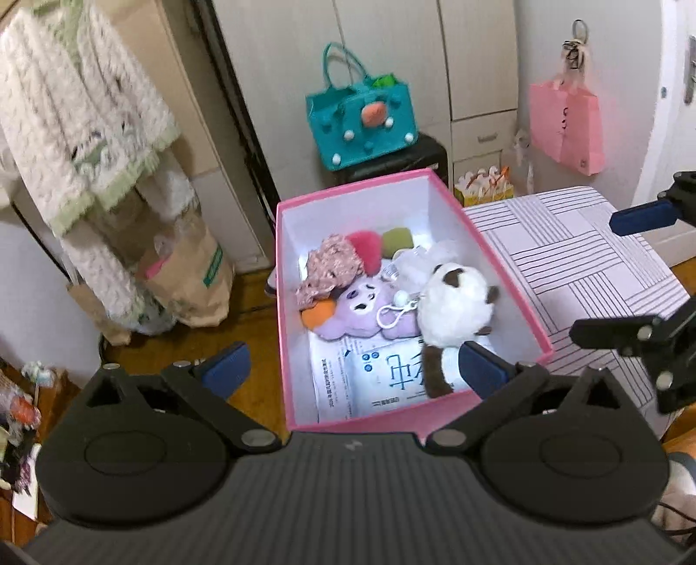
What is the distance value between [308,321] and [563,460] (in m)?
0.335

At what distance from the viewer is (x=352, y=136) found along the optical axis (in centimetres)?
86.7

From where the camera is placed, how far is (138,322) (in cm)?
101.8

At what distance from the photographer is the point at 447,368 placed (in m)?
0.311

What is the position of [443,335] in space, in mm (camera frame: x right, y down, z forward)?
(88, 65, 299)

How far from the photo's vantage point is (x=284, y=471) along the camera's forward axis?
4.9 cm

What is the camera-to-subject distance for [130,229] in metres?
1.101

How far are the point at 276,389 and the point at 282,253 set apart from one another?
0.840m

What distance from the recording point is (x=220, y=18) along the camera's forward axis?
67.4 centimetres

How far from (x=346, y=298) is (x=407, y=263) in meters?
0.080

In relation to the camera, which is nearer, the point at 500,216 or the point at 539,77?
the point at 500,216

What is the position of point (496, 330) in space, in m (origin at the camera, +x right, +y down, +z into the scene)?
(0.149, 0.065, 0.306)

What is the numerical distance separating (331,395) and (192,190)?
106.0 cm

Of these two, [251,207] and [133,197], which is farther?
[251,207]

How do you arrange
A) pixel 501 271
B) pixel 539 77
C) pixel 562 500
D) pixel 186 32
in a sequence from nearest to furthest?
pixel 562 500, pixel 501 271, pixel 186 32, pixel 539 77

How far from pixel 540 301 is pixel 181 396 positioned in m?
0.403

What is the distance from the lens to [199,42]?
2.978 ft

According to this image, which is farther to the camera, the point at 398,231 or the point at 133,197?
the point at 133,197

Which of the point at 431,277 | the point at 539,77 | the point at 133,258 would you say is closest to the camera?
the point at 431,277

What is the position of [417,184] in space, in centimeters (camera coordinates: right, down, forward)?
(8.8, -11.0, 41.6)

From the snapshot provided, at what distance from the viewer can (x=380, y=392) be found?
303 mm

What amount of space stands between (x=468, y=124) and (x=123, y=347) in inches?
73.25

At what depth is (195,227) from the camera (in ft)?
3.447
